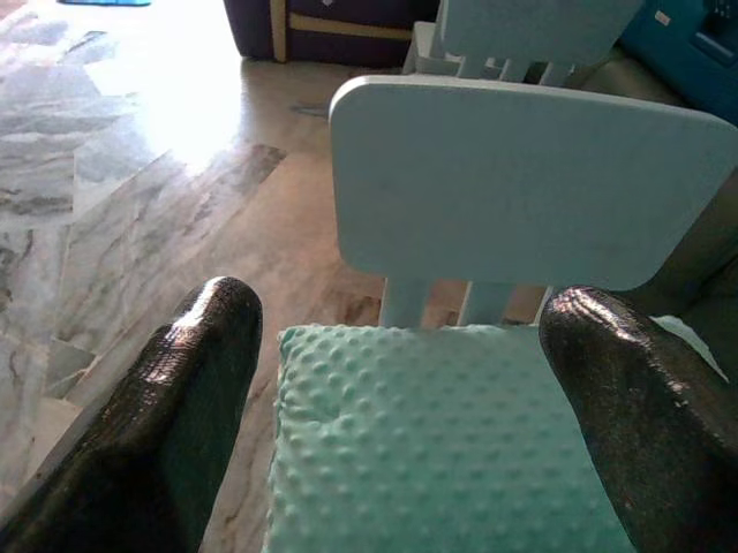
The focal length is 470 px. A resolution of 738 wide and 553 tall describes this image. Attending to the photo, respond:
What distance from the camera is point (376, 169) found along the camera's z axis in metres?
0.420

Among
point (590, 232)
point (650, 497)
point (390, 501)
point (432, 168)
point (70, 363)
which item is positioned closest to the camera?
point (650, 497)

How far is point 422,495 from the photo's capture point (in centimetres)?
35.7

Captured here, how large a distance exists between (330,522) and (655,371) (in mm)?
342

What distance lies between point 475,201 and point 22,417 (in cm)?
87.8

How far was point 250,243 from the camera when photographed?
1.165m

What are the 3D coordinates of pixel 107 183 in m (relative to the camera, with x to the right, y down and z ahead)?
(-0.725, -0.245, 1.254)

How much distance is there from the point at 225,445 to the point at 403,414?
33.0 cm

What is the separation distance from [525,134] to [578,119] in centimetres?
4.7

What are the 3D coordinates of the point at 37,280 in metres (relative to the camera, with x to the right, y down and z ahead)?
(-0.745, 0.014, 1.017)

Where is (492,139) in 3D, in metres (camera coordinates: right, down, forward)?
(0.103, -0.118, 0.411)

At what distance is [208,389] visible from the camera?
73mm

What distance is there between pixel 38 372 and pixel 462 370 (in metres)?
0.855

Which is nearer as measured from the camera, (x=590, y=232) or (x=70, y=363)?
(x=590, y=232)

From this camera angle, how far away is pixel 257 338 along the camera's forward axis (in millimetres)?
102

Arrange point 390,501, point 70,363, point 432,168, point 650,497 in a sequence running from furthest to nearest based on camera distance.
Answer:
point 70,363
point 432,168
point 390,501
point 650,497

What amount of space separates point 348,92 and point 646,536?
37.5 cm

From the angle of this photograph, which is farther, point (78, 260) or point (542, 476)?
point (78, 260)

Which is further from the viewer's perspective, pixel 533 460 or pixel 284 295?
pixel 284 295

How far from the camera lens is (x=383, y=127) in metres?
0.398

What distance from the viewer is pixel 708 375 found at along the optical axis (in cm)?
6.6

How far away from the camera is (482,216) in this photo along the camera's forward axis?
1.499 feet

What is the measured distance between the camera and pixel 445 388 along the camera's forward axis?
0.418m
